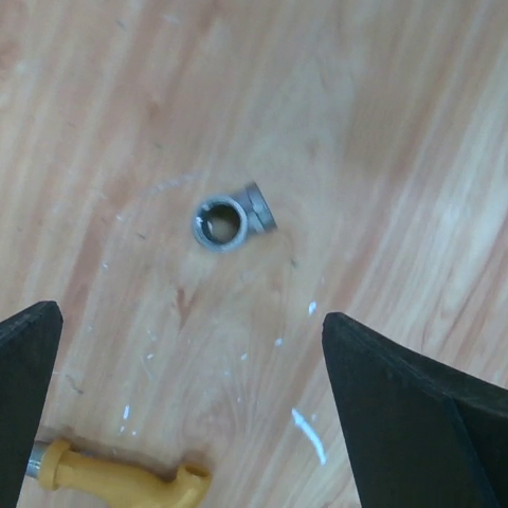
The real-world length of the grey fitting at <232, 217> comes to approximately 4.3 centimeters.
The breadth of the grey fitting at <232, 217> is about 3.0 centimeters.
